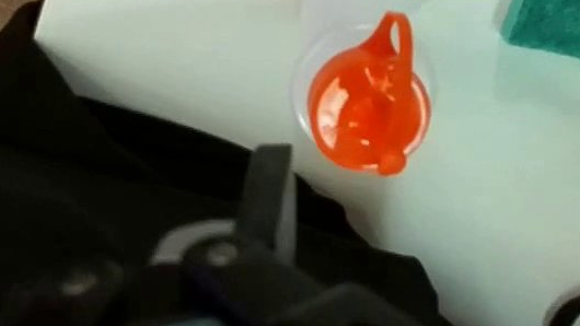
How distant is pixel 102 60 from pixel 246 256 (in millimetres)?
347

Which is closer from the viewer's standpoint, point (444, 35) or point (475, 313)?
point (444, 35)

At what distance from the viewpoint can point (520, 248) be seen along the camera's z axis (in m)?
0.485

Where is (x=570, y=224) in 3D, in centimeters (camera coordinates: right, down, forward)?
(16.9, 3.7, 47.7)

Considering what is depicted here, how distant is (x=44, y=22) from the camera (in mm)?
435

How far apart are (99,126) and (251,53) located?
8.9 centimetres

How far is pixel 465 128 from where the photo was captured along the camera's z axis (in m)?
0.454

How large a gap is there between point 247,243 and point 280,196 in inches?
0.64

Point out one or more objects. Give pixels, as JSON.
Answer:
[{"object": "orange lid", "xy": [370, 107]}]

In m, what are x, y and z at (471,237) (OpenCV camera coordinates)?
(0.110, 0.045, 0.483)

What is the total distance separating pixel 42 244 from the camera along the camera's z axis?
1.439 feet

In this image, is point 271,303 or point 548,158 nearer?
point 271,303

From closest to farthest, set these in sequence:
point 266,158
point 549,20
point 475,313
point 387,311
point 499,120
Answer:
1. point 387,311
2. point 266,158
3. point 549,20
4. point 499,120
5. point 475,313

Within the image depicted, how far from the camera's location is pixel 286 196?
0.137 metres

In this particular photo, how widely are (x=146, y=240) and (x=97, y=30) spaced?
0.386ft

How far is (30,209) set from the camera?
0.429 m

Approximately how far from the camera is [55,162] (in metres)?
0.414

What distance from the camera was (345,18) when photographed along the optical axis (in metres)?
0.411
